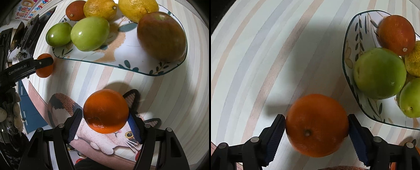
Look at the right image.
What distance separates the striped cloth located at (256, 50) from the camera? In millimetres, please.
138 millimetres

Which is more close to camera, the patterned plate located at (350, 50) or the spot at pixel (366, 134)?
the spot at pixel (366, 134)

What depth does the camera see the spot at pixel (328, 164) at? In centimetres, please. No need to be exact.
14 centimetres

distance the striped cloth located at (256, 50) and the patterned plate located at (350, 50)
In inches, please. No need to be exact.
5 inches

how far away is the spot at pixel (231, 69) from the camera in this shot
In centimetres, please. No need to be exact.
13 centimetres

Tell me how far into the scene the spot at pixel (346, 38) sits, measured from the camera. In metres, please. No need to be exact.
0.12 metres

